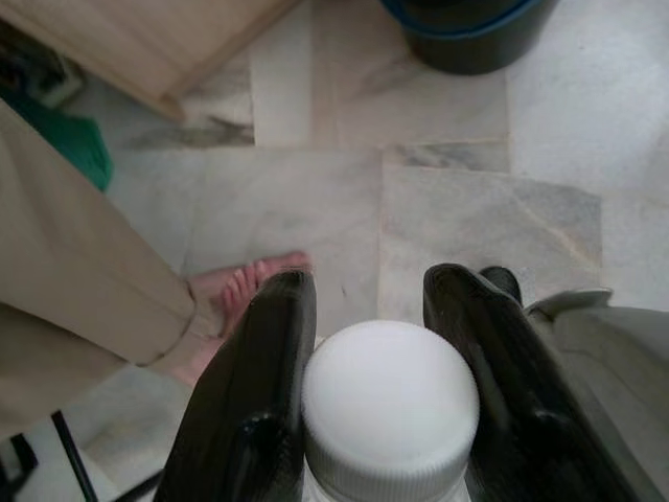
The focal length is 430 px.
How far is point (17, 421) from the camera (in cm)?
38.9
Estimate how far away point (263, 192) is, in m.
0.749
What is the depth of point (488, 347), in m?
0.065
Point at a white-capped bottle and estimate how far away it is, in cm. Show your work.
Position in the image: (389, 403)
Edge pixels: (303, 411), (479, 411)
Size in pixels = 479 − 303 = 176 px
Physical size ≈ 2.6 cm
Depth = focal length × physical size ÷ size in pixels = 430 × 2.6 ÷ 176 = 6.4 cm
